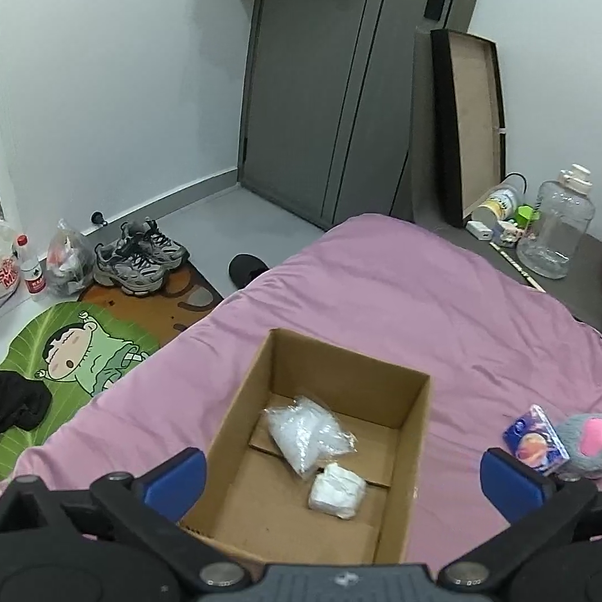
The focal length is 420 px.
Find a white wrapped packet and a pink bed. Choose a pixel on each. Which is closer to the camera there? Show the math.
White wrapped packet: at (337, 490), depth ≈ 34.6 cm
Pink bed: at (434, 314), depth ≈ 54.9 cm
Comparison: 34.6 < 54.9
Answer: white wrapped packet
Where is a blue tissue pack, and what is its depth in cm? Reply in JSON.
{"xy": [535, 439], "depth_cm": 40.7}
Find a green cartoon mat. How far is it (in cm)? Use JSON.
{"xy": [80, 354], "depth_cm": 93.0}
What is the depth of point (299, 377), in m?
0.406
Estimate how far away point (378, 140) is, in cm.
117.9
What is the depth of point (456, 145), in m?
0.712
